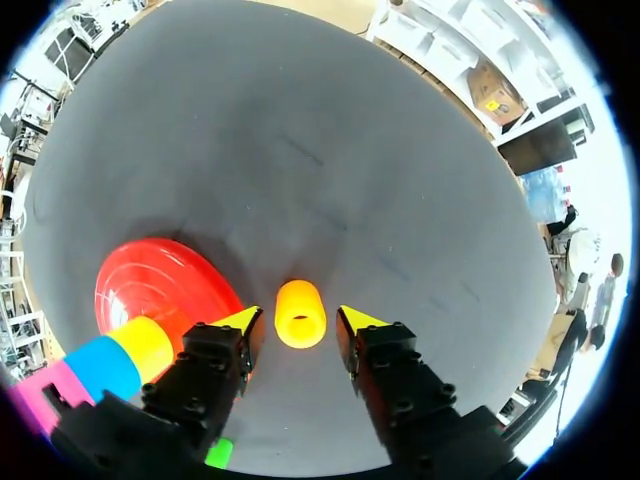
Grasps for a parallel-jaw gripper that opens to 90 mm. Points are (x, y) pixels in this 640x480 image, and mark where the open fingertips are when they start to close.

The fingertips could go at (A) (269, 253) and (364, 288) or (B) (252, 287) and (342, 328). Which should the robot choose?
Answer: B

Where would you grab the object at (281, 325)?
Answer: [[261, 307], [338, 305]]

